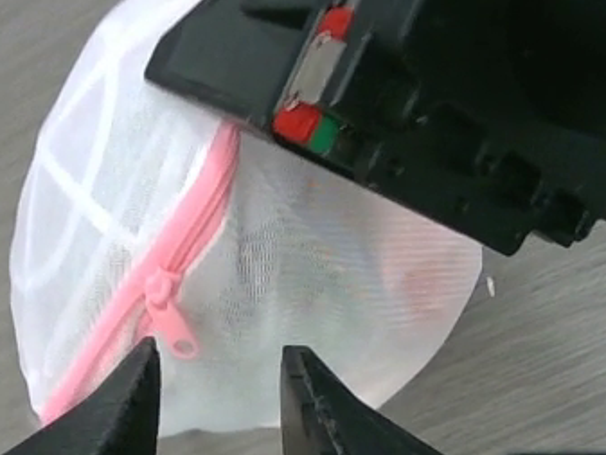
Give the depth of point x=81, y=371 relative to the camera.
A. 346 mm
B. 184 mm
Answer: B
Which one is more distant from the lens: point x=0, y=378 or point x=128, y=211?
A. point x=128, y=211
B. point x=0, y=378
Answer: B
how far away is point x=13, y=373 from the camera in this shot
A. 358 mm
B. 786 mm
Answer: A
